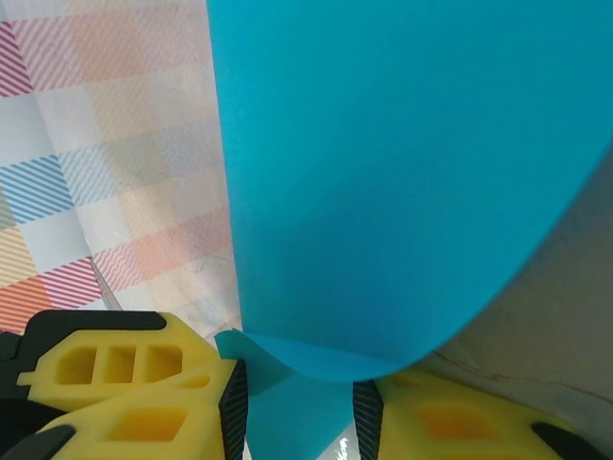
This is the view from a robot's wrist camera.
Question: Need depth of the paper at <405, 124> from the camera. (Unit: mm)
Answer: 64 mm

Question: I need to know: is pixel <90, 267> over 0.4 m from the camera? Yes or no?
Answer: Yes

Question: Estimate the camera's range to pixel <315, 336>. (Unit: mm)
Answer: 104 mm

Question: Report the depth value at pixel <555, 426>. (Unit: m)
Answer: 0.063 m

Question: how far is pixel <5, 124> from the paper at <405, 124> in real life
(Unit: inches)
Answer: 25.3 in

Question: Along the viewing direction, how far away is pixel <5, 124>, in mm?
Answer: 538 mm

